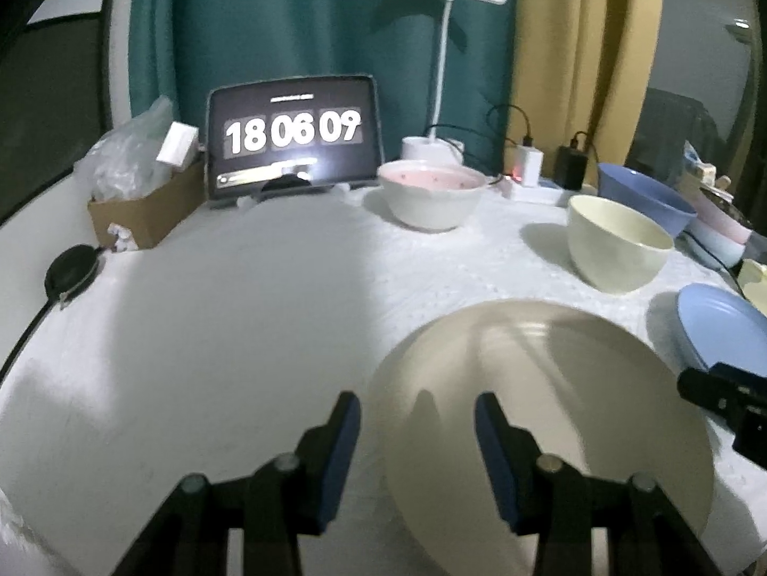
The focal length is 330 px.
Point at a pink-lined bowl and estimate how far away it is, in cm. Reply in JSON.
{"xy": [426, 196], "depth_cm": 29.0}
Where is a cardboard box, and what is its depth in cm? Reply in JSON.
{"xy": [151, 217], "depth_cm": 26.7}
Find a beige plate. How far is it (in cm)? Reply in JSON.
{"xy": [598, 400], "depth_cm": 17.6}
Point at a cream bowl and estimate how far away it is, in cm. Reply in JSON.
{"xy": [619, 248], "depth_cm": 23.6}
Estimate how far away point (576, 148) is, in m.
0.41
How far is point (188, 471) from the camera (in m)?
0.12
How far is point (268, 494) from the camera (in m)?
0.06
